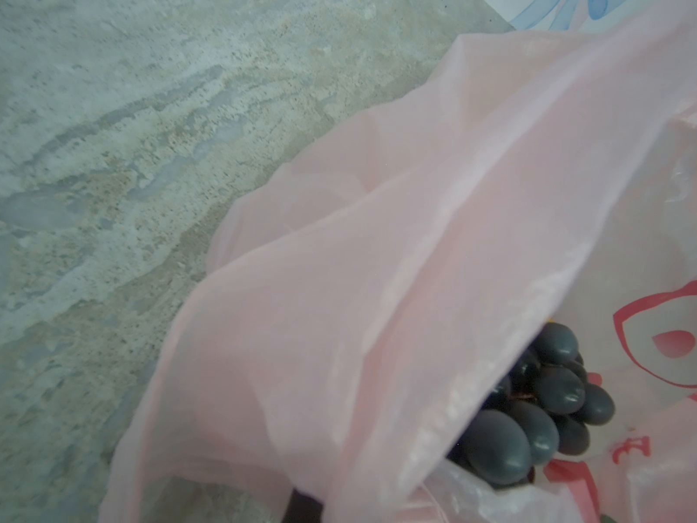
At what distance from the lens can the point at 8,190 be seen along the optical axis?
3.80 inches

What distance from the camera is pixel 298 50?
0.183m

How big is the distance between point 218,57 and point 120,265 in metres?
0.113

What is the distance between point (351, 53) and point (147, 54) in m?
0.129

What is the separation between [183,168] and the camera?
0.422 ft

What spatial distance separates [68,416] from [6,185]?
0.078m

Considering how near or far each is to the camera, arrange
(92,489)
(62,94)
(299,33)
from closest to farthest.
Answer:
(92,489) < (62,94) < (299,33)

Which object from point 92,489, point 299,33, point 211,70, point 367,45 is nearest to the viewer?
point 92,489

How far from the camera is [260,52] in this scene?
16.8 cm

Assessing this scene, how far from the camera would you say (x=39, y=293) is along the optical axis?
0.094 m

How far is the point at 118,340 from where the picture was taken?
0.101m

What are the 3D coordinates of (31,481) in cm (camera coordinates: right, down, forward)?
(-9.5, 6.2, 8.2)

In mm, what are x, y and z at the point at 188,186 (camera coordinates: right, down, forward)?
(-72, -31, 128)

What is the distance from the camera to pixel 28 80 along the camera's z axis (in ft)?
0.354

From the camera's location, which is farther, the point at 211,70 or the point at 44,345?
the point at 211,70

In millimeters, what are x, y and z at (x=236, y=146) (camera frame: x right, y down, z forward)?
(-56, -54, 145)

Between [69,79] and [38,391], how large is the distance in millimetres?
112

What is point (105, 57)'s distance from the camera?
0.124 metres

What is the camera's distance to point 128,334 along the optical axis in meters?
0.103

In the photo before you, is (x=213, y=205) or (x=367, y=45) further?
(x=367, y=45)

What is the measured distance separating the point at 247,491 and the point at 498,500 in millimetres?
87

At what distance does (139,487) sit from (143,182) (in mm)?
106
